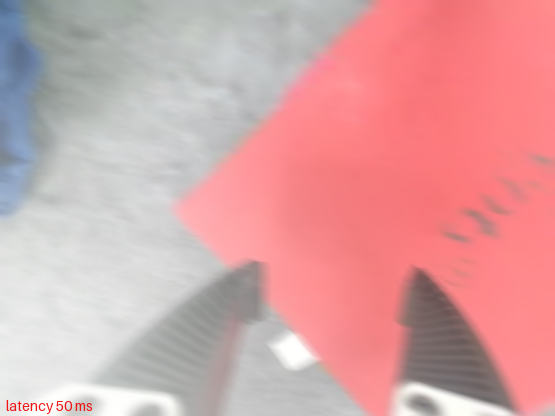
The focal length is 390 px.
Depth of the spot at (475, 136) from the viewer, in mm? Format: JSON {"value_mm": 176}
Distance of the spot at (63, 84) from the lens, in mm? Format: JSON {"value_mm": 184}
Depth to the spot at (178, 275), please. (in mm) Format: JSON {"value_mm": 202}
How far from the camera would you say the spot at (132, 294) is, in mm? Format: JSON {"value_mm": 202}
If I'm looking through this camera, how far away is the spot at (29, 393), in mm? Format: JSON {"value_mm": 205}
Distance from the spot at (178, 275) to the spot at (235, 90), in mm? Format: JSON {"value_mm": 97}
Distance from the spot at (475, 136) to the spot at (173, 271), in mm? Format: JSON {"value_mm": 157}
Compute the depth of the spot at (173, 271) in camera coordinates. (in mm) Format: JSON {"value_mm": 202}
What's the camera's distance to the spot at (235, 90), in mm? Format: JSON {"value_mm": 191}
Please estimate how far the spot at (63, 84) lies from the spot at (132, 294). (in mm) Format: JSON {"value_mm": 106}
